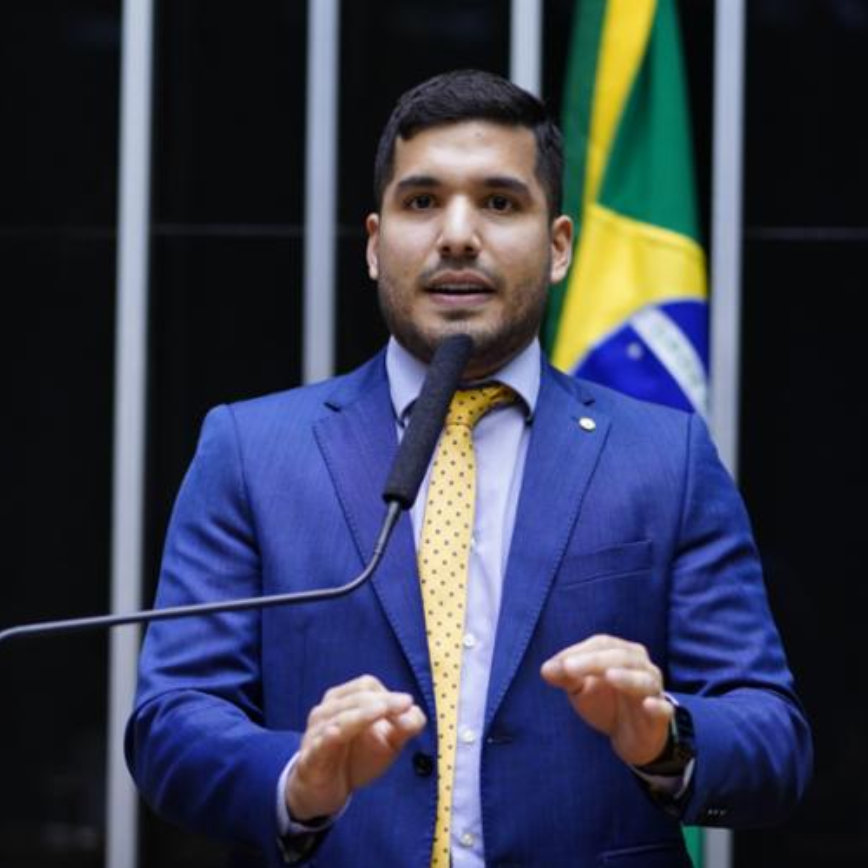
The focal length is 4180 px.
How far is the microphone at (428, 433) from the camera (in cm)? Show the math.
Edge pixels: (464, 335), (395, 514)
Actual span parallel to the image plane ≈ 18.0 cm
Span in pixels = √((464 - 395)² + (514 - 335)²) = 192 px
Depth = focal length × actual span / span in pixels = 4180 × 18.0 / 192 = 391.9 cm
